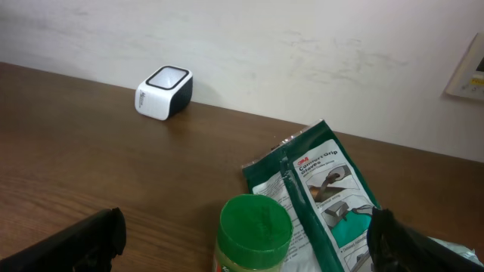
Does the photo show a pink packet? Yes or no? no
